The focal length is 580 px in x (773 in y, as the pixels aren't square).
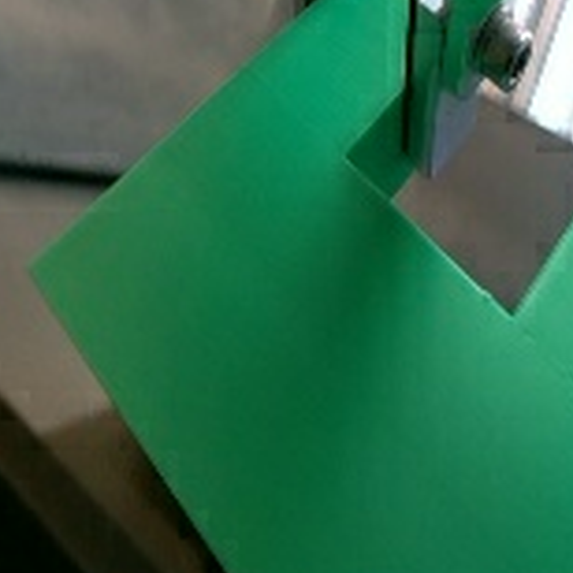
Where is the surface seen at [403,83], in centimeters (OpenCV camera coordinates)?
(2.5, -3.3, 12.1)

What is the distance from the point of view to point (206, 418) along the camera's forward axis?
9.7 centimetres

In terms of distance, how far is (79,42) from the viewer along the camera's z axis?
0.34 m

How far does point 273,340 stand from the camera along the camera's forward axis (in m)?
0.10

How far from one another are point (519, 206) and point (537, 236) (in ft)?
0.09

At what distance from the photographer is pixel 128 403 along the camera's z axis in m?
0.10

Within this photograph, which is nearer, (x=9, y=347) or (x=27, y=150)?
(x=9, y=347)

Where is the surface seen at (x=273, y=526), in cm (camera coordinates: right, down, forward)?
(-0.2, 2.7, 9.0)

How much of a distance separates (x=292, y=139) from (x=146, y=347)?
0.135ft

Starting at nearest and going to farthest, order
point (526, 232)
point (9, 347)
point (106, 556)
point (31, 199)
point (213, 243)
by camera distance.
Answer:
point (106, 556), point (213, 243), point (9, 347), point (31, 199), point (526, 232)

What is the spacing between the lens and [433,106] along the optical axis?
0.12 meters

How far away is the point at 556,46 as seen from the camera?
0.59 metres

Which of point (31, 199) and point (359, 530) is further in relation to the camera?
point (31, 199)

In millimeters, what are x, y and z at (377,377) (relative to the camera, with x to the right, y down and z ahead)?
(15, 11, 96)

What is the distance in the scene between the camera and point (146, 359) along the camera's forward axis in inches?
4.01

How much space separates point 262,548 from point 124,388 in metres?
0.03

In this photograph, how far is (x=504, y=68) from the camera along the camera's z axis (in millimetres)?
109

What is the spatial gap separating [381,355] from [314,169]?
0.105 feet

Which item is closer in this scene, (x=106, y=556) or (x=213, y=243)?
(x=106, y=556)

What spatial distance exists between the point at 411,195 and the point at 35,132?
0.38m

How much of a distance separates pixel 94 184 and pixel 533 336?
28.9cm

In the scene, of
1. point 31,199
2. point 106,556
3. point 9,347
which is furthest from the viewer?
point 31,199

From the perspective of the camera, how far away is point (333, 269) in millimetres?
105
